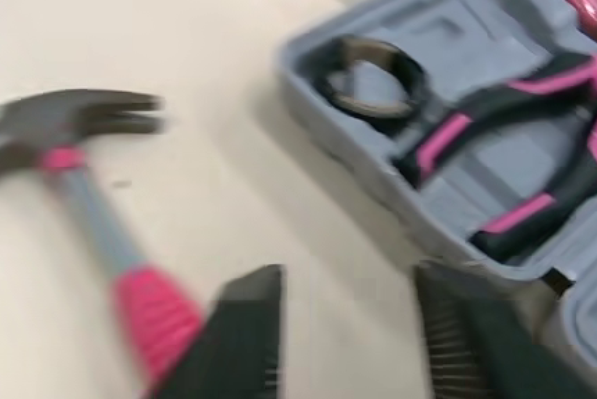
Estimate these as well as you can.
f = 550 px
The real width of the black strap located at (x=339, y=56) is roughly 4.9 centimeters.
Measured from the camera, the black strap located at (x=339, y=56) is 21.8 centimeters away.
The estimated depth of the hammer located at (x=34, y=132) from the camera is 19.5 centimeters.
